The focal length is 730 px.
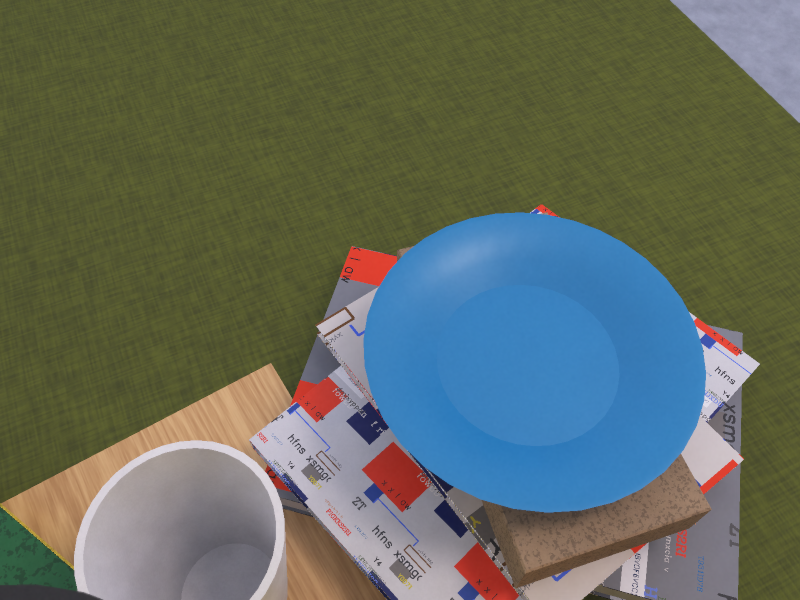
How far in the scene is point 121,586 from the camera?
26.9 centimetres

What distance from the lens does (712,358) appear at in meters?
0.364

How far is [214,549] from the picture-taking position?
0.337m

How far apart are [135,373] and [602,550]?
0.251 m

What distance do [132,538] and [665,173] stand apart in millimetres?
376

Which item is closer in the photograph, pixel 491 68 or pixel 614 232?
pixel 614 232

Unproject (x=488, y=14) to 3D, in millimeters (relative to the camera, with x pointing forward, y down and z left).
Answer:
(559, -218, -68)

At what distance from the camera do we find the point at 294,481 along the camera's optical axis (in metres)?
0.329

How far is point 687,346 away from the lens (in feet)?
1.002

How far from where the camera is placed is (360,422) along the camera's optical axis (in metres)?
0.345

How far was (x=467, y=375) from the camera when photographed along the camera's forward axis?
31.2cm

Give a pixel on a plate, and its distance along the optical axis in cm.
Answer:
[534,362], 31.6 cm

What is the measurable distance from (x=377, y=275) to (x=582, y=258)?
11.8 cm

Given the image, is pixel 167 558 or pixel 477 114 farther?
pixel 477 114

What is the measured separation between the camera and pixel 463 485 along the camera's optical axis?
0.890 ft

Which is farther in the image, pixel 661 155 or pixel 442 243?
pixel 661 155

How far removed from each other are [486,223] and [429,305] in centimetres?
4.9

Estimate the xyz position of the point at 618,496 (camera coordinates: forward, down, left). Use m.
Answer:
(0.269, 0.072, -0.080)
